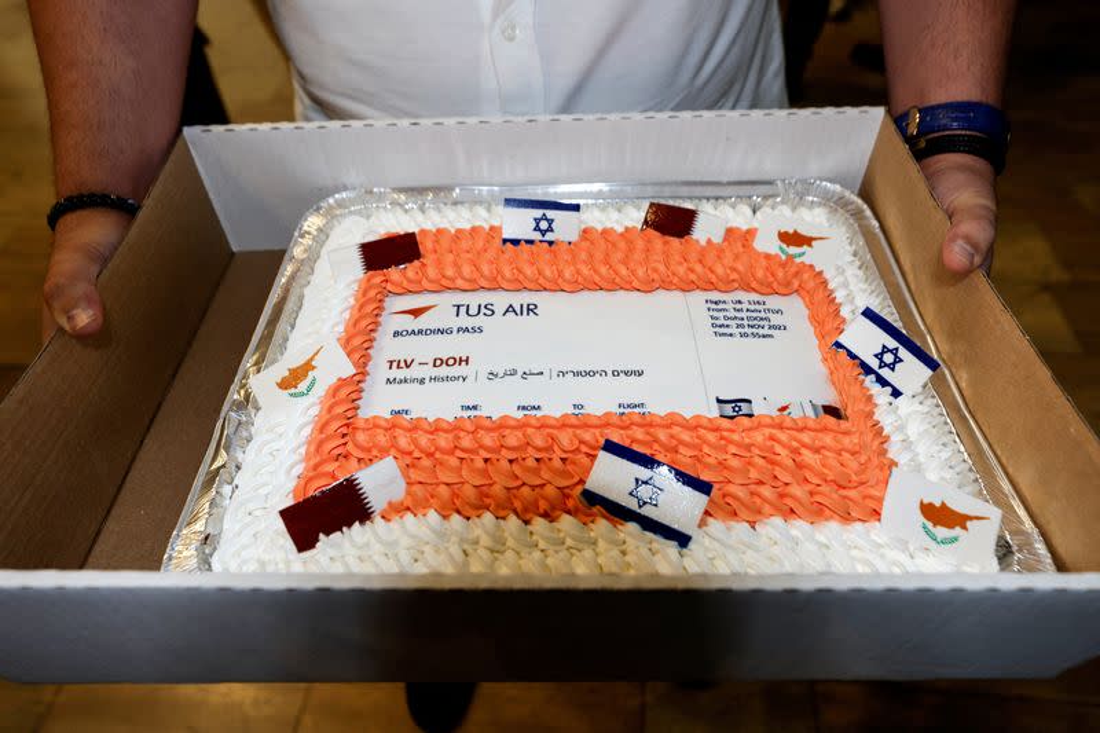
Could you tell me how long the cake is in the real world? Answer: About 37.3 centimetres
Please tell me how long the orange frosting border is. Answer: About 28.9 centimetres
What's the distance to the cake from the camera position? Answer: About 45.4 centimetres
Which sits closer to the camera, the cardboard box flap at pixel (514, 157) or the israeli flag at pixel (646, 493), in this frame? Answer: The israeli flag
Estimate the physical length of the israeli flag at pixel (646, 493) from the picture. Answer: About 5.9 centimetres
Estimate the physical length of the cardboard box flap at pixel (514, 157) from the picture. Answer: About 45.0 centimetres
